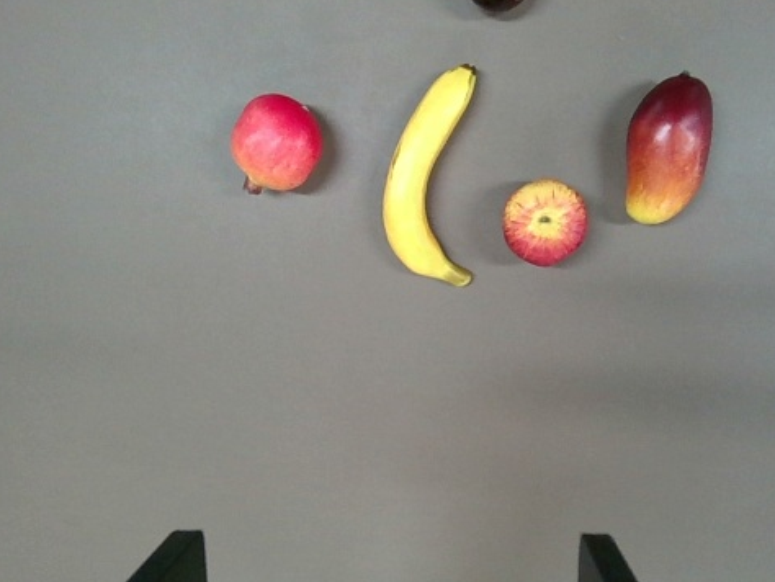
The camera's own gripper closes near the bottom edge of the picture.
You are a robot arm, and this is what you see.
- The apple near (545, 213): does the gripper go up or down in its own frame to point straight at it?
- up
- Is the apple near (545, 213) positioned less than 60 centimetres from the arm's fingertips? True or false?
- true
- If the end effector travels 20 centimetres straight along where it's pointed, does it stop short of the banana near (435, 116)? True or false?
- true
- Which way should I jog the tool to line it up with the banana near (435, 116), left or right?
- right
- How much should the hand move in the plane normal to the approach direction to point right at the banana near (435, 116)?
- 1.3 centimetres right, then 20.8 centimetres up
